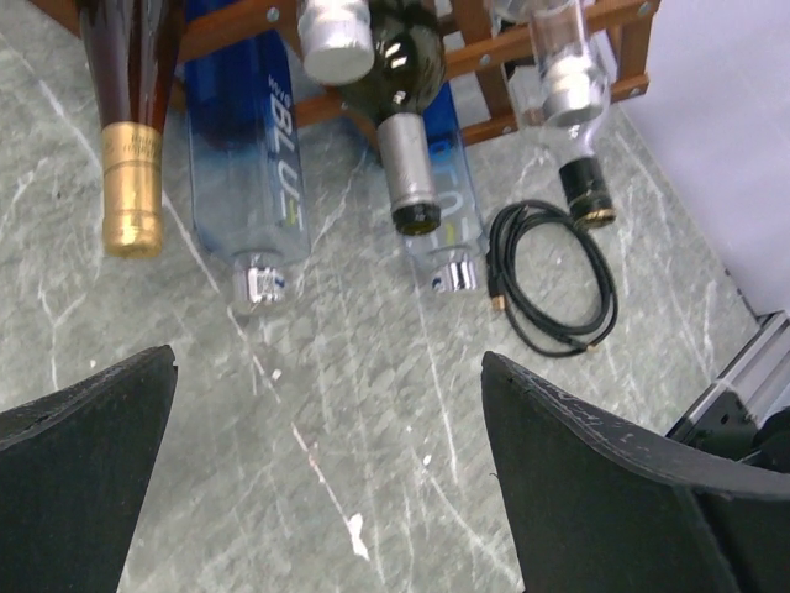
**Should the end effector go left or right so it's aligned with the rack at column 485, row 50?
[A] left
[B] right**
[B] right

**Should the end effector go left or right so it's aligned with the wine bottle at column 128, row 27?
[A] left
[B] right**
[A] left

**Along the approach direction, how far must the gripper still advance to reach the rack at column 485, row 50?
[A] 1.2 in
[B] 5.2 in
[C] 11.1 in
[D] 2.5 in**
[C] 11.1 in

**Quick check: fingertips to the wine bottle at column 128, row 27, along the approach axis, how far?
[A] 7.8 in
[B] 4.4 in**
[A] 7.8 in

